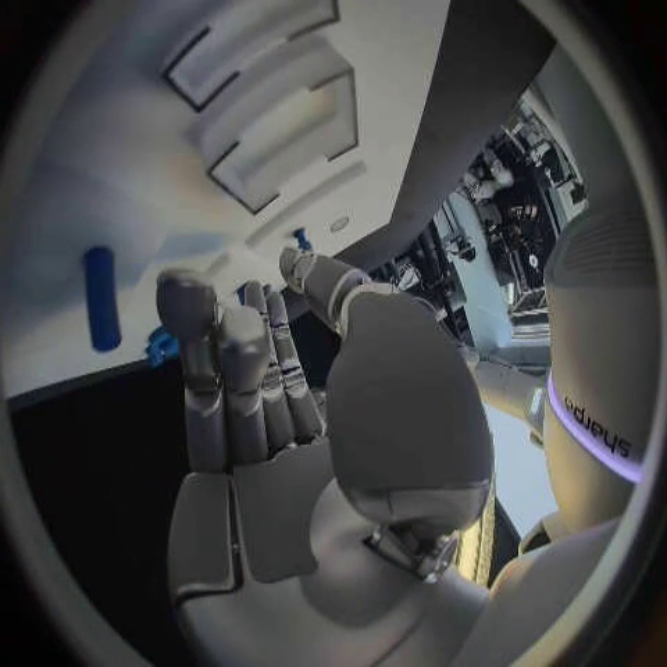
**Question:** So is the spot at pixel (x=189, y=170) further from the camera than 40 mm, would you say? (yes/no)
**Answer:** Yes

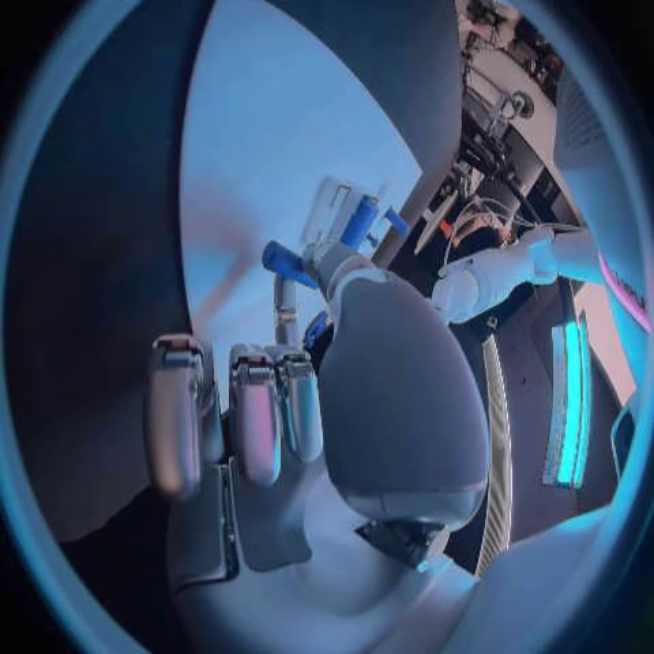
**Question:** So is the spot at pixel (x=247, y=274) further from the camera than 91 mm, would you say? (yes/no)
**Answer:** Yes

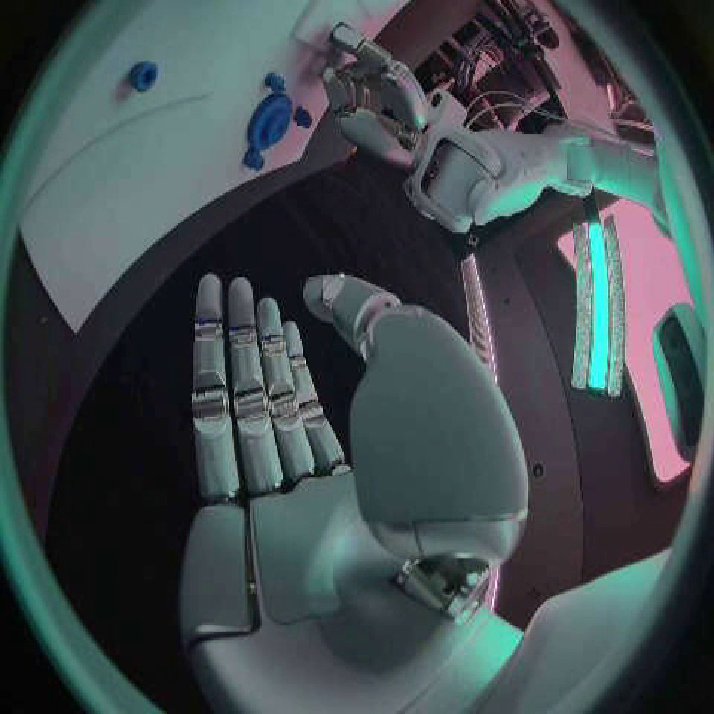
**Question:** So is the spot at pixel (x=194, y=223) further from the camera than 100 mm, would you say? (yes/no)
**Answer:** Yes

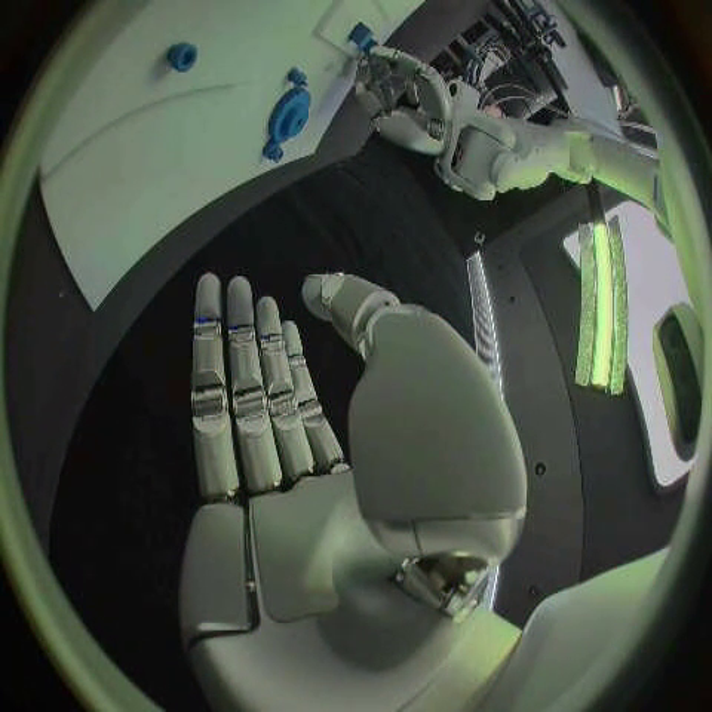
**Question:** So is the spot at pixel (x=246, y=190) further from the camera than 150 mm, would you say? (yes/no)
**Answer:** Yes

